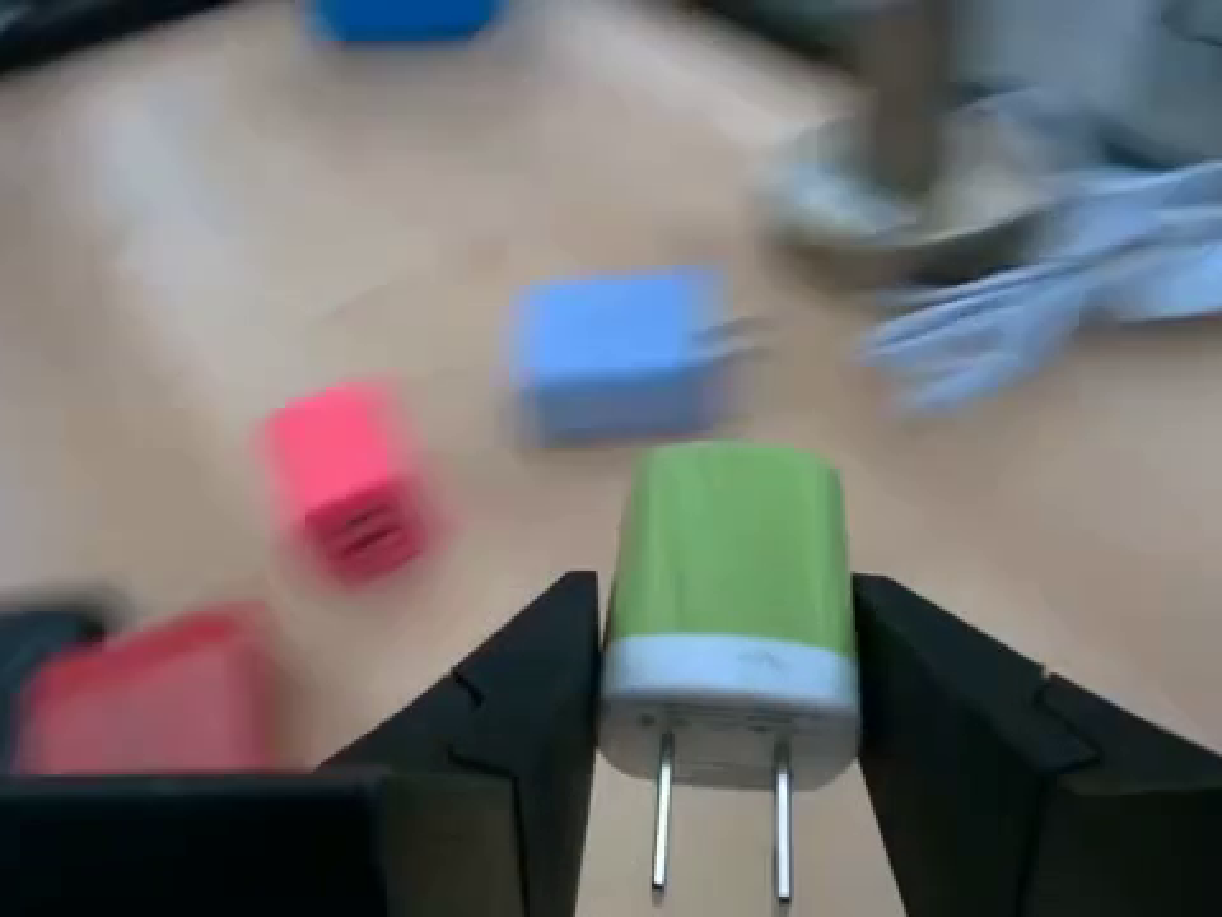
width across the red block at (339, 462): 31 mm
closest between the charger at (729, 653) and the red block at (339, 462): The charger
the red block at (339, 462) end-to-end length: 48 mm
